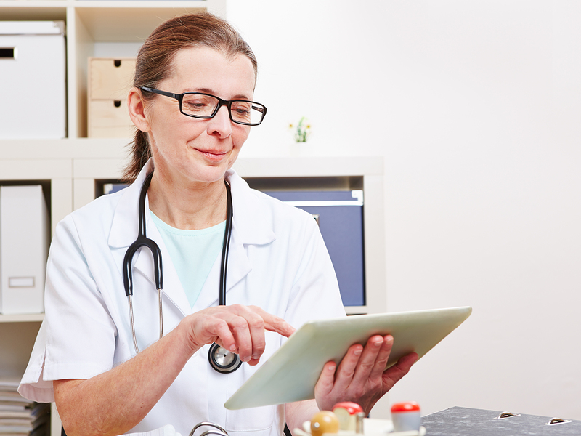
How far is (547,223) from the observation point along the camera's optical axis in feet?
6.89

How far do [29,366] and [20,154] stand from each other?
765 millimetres

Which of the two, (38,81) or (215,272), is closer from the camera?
(215,272)

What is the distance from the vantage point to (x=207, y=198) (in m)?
1.15

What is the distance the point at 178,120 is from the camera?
1.02 m

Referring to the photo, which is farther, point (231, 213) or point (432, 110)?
point (432, 110)

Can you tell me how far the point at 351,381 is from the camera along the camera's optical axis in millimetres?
733

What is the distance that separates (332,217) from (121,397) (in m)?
0.90

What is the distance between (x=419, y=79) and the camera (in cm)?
208

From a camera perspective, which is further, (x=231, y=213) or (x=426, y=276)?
(x=426, y=276)

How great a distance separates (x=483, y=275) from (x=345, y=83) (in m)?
0.90

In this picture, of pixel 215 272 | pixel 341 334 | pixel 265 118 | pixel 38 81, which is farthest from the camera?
pixel 265 118

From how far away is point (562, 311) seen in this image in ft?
6.85

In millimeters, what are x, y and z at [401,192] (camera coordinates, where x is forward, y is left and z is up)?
(2068, -424, 98)

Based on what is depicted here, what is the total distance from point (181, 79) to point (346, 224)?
29.3 inches

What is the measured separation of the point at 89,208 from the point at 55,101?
0.61 metres

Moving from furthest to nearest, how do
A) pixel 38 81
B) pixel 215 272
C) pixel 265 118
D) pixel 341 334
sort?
pixel 265 118, pixel 38 81, pixel 215 272, pixel 341 334

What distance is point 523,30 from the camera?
2.11 meters

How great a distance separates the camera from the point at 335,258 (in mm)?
1612

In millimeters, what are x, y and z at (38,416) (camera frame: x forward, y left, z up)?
(1603, 733, -577)

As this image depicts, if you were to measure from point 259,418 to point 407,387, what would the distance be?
3.92 ft

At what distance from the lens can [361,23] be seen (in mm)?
2084

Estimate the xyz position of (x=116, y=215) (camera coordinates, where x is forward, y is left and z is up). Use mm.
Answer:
(1098, 348, 5)
